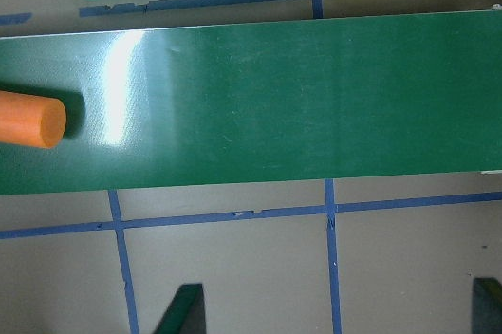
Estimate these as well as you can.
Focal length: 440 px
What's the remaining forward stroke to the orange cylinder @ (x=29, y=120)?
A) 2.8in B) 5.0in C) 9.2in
C
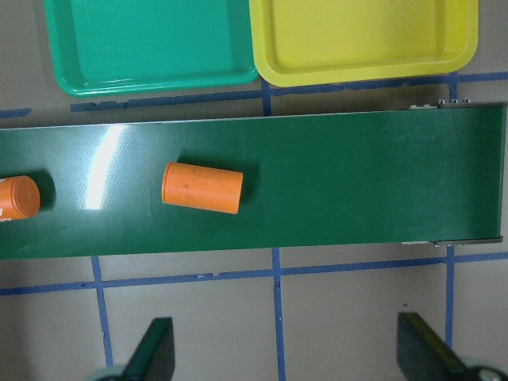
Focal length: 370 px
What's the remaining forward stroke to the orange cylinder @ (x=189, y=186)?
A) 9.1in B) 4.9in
A
